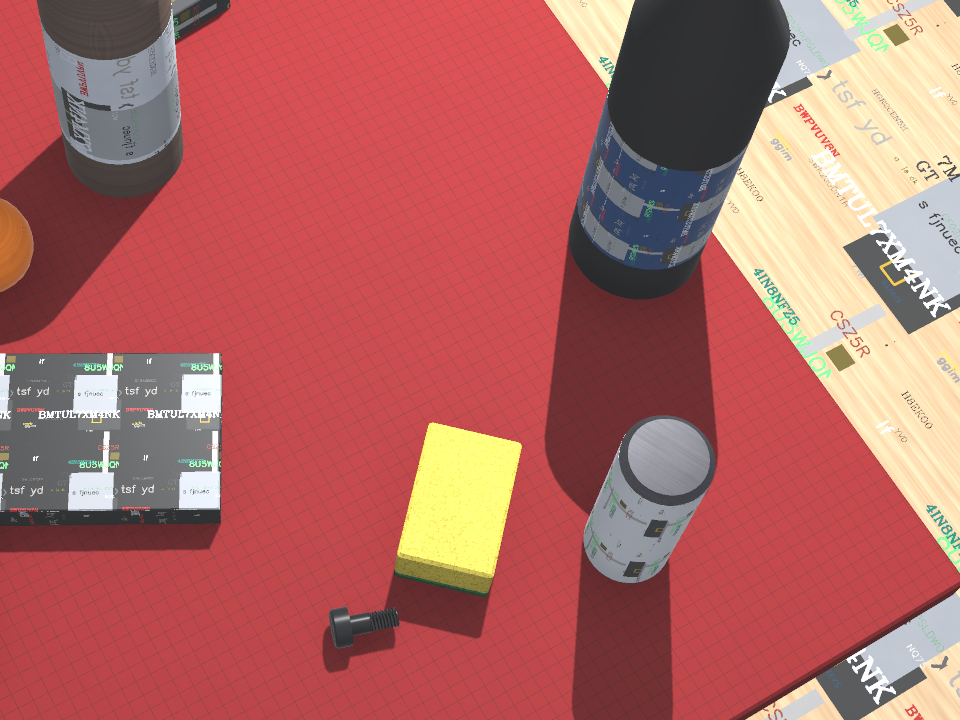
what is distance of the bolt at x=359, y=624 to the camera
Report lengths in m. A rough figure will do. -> 1.03
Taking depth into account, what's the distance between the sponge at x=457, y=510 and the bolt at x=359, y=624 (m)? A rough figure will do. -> 0.09
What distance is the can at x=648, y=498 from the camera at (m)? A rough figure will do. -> 0.95
